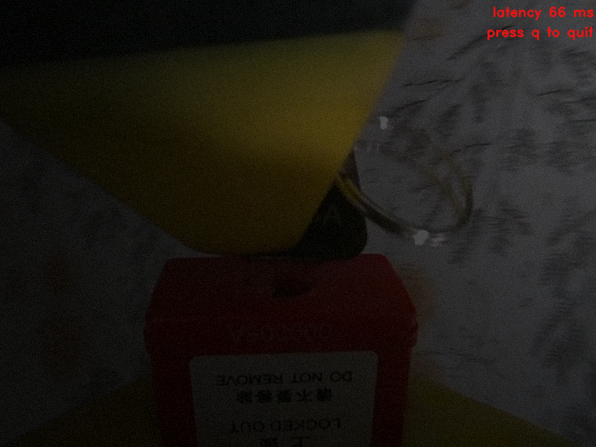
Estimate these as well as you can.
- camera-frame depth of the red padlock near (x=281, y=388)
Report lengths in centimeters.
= 7.0
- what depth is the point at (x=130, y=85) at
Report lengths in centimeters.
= 3.8
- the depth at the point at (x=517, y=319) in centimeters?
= 19.9
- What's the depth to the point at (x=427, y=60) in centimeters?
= 21.9
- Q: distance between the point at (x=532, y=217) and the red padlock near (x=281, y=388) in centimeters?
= 16.4
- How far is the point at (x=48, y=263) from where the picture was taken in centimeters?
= 28.8
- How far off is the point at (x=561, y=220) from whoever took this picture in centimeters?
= 19.6
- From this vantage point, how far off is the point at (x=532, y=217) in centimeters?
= 20.0
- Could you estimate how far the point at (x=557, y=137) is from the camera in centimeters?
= 19.9
